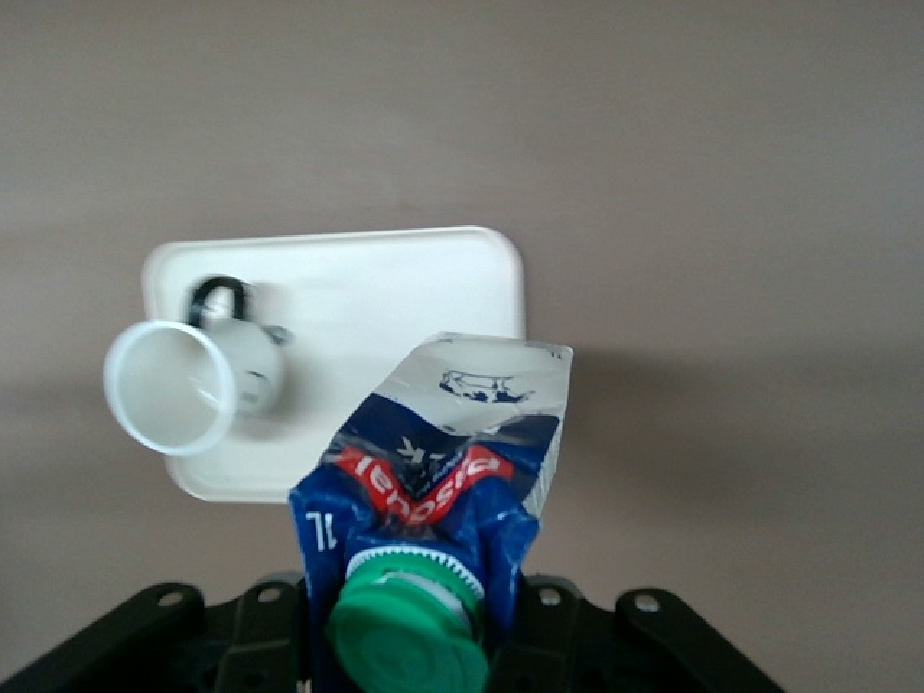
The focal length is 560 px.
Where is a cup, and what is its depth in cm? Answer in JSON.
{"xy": [181, 381], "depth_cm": 43.5}
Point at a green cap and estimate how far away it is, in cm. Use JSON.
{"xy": [406, 617], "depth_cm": 9.9}
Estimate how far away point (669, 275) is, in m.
0.409
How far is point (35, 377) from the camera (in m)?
0.502
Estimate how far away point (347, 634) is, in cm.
10.4
